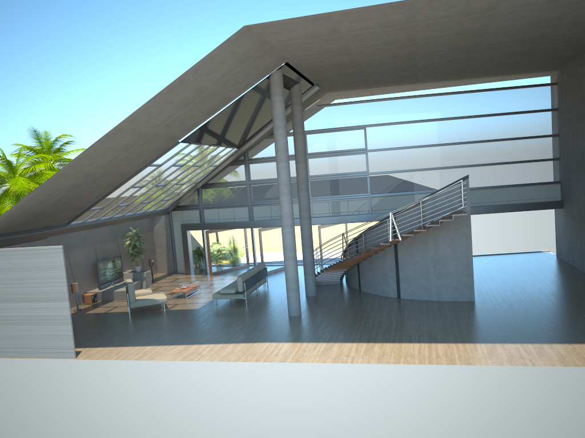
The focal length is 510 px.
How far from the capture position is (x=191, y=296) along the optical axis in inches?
714

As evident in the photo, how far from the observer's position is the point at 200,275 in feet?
72.5

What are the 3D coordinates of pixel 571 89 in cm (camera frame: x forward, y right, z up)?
(1730, 953, 442)

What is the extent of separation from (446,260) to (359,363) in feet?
17.8

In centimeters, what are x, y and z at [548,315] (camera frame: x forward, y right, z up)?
(1269, 640, -243)

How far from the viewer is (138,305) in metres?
16.1

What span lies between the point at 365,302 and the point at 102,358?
297 inches

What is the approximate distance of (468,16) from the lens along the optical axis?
1095cm

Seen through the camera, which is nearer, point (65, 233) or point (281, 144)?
point (281, 144)

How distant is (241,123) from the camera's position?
16686 millimetres

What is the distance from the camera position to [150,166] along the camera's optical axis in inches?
605

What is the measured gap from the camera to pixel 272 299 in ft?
54.9

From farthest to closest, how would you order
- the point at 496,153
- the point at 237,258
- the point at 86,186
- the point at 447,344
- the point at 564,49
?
1. the point at 237,258
2. the point at 496,153
3. the point at 564,49
4. the point at 86,186
5. the point at 447,344

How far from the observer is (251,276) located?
17132 mm

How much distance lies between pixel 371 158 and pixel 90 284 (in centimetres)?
1166

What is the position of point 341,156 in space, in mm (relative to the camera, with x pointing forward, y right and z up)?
(20067, 1935, 2478)

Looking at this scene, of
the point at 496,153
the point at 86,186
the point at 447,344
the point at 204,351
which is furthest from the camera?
the point at 496,153

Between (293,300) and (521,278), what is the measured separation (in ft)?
26.4

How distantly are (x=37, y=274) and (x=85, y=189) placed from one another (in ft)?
9.34

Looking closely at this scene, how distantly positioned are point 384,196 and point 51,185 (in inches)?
477

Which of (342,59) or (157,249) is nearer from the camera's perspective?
(342,59)

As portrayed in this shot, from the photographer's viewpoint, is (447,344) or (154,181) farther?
(154,181)

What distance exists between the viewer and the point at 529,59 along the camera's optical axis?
53.3ft
